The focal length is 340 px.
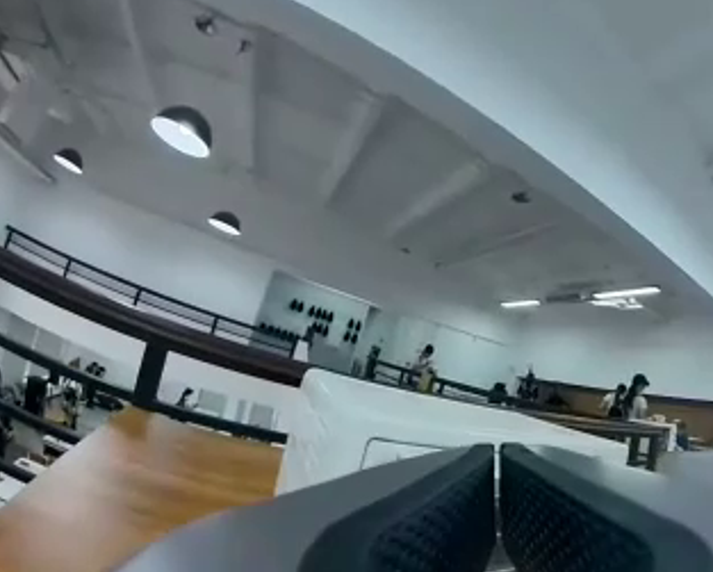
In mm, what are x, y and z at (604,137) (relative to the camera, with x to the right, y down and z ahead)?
(1436, -941, 1605)

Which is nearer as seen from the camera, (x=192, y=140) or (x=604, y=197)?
(x=604, y=197)

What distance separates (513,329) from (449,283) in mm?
1312

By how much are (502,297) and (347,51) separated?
478.6 centimetres

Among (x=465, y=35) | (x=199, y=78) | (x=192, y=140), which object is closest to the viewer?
(x=465, y=35)

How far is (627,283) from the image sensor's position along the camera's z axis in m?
4.12

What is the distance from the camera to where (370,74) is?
1.35 m

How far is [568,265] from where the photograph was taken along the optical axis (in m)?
4.47

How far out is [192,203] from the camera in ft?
17.18

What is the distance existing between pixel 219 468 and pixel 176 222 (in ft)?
18.12

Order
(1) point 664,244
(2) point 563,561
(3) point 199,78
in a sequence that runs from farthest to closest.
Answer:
(3) point 199,78
(1) point 664,244
(2) point 563,561

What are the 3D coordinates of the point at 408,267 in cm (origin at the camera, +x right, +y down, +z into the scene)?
(85.3, -30.6, 576.5)

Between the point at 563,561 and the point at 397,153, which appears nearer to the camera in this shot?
the point at 563,561

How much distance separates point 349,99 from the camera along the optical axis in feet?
11.46

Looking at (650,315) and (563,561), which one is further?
(650,315)

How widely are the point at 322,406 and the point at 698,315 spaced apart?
232.77 inches

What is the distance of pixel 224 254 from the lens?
561.8 cm

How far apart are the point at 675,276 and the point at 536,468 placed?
2820 millimetres

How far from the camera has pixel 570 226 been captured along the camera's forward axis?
146.64 inches

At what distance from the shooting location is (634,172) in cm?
166.0

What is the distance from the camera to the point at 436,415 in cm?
34.0

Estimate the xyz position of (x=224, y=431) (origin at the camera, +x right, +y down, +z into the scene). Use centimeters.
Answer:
(-37.4, 38.5, 94.4)

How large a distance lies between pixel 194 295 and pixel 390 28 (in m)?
5.07
